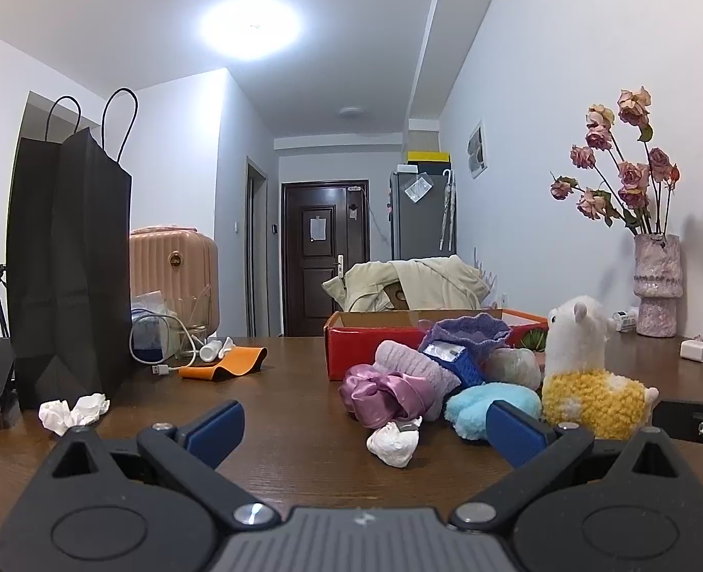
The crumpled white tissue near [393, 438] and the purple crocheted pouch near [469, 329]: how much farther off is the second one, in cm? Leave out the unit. 11.6
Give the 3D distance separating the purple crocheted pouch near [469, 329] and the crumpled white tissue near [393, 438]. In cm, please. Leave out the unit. 16.1
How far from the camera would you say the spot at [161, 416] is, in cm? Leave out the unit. 34.6
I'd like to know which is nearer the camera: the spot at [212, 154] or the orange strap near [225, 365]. orange strap near [225, 365]
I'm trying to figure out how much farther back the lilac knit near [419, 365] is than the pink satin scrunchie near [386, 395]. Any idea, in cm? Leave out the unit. 4.9
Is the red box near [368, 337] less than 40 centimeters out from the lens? no
